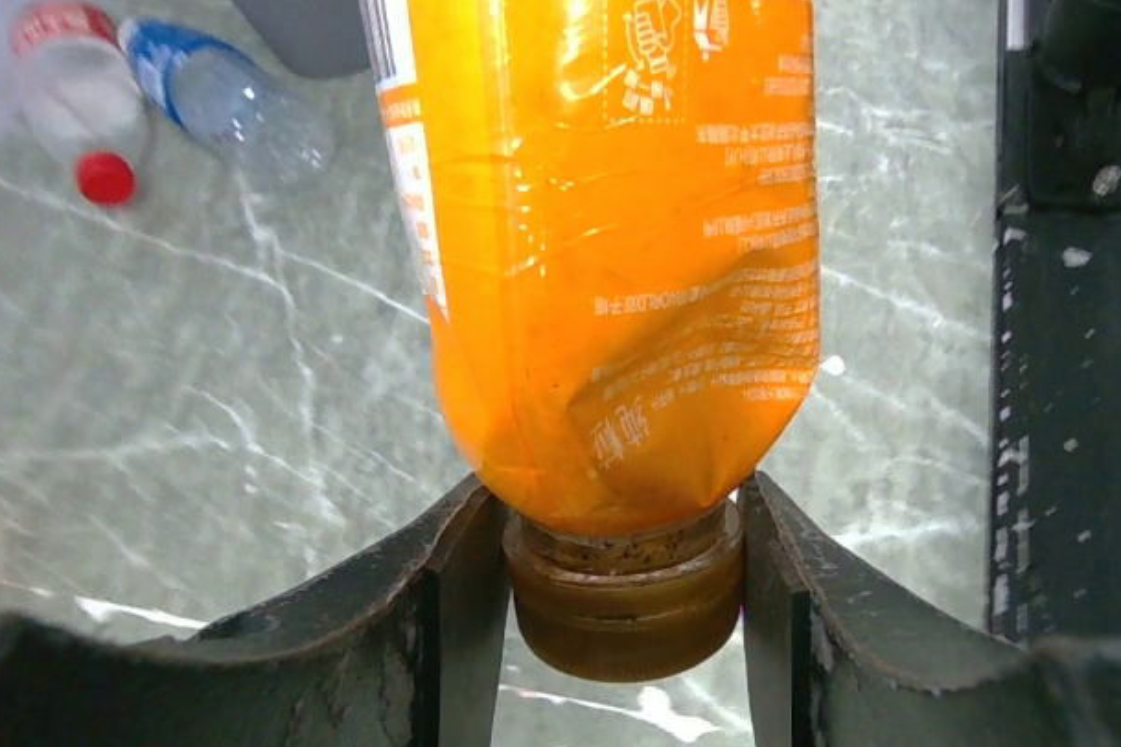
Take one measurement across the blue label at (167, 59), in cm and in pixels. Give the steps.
True size ≈ 5.3 cm
Edges: (141, 87), (198, 29)
Size in pixels = √((198 − 141)² + (87 − 29)²) = 81 px
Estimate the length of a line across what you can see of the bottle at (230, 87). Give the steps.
True size ≈ 6.3 cm
Edges: (189, 135), (253, 61)
Size in pixels = √((253 − 189)² + (135 − 61)²) = 98 px
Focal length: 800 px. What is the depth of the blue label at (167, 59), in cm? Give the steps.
Distance = focal length × true size / size in pixels = 800 × 5.3 / 81 = 52.3 cm
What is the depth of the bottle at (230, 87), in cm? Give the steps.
Distance = focal length × true size / size in pixels = 800 × 6.3 / 98 = 51.4 cm
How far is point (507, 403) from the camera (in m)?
0.098
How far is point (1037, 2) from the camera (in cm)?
46.3
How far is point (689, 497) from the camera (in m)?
0.111
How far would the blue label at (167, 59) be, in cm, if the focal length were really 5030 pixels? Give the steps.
Distance = focal length × true size / size in pixels = 5030 × 5.3 / 81 = 329.1 cm
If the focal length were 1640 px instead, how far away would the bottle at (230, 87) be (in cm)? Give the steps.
Distance = focal length × true size / size in pixels = 1640 × 6.3 / 98 = 105.4 cm
